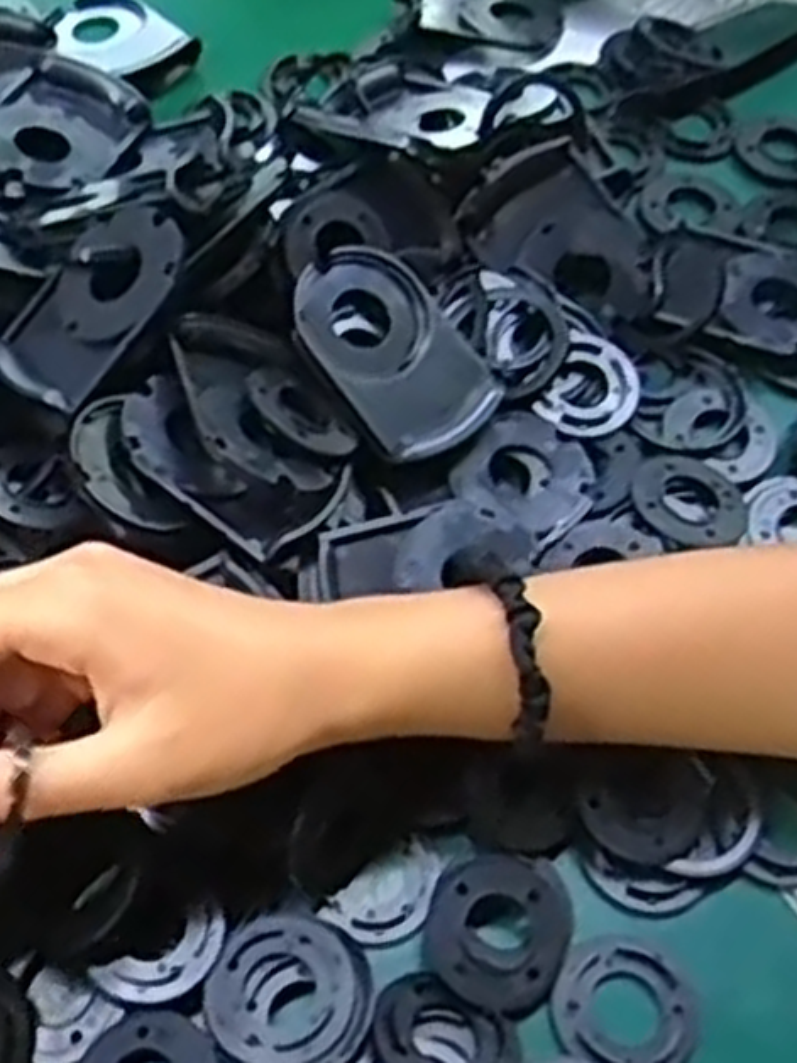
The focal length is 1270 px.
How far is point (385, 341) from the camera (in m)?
0.469
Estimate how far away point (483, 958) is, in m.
0.391
